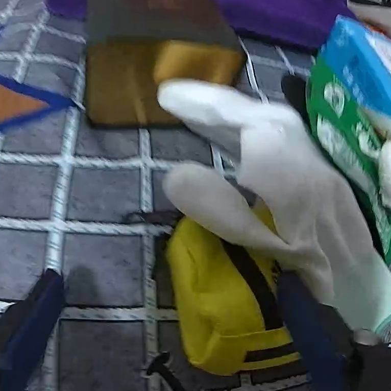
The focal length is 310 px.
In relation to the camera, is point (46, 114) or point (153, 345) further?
point (46, 114)

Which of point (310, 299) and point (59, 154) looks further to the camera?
point (59, 154)

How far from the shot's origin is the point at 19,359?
0.066 meters

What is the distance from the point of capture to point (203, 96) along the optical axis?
0.133 m

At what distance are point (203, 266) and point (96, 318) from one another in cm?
5.2

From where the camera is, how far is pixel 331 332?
0.246ft

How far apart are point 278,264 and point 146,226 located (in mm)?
63

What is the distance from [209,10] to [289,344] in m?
0.168

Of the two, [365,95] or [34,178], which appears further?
[365,95]

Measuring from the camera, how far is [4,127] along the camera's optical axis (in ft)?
0.488

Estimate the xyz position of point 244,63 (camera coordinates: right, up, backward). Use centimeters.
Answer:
(2.6, 6.7, -15.0)

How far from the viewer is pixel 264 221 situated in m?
0.114

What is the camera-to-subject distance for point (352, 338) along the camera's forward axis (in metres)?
0.072

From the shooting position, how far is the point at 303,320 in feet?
0.283

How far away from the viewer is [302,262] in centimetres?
11.8

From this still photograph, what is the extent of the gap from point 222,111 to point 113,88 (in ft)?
0.188

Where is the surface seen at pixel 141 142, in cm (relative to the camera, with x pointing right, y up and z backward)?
(-3.0, 2.9, -17.1)
